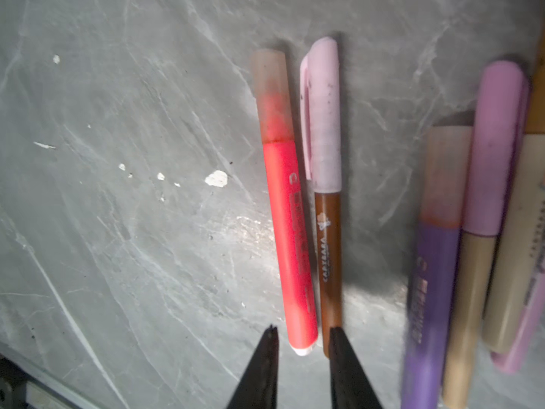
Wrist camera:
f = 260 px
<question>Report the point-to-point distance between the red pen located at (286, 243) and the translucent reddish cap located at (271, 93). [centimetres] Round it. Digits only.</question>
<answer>6</answer>
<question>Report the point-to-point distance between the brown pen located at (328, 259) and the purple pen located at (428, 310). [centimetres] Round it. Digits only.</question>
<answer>5</answer>
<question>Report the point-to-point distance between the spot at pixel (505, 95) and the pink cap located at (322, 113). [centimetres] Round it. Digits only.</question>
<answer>6</answer>
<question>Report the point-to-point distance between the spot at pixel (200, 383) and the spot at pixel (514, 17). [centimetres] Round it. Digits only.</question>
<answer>24</answer>
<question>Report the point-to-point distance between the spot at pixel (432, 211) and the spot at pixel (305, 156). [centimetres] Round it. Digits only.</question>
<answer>6</answer>
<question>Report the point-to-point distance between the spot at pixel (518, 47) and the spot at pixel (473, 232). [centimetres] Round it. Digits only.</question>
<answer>7</answer>
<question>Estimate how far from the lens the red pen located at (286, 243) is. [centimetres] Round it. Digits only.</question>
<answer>12</answer>
